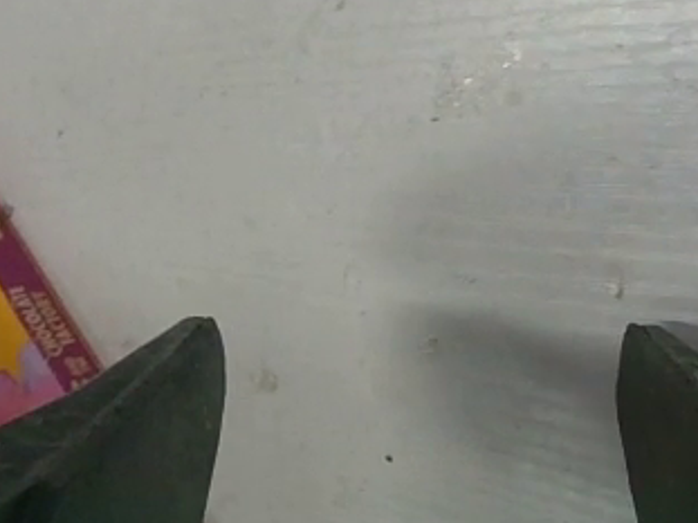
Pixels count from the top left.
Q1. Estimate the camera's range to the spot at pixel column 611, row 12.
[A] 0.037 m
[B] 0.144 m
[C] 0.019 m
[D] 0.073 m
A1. [B] 0.144 m

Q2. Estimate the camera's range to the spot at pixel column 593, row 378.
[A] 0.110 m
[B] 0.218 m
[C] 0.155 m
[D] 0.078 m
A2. [C] 0.155 m

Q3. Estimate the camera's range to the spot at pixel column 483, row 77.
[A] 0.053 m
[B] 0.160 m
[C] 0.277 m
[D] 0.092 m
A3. [B] 0.160 m

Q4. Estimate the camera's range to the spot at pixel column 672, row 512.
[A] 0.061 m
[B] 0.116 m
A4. [B] 0.116 m

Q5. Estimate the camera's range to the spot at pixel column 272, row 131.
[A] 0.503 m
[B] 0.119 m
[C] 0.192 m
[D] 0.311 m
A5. [C] 0.192 m

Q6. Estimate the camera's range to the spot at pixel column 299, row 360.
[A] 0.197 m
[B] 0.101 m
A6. [A] 0.197 m

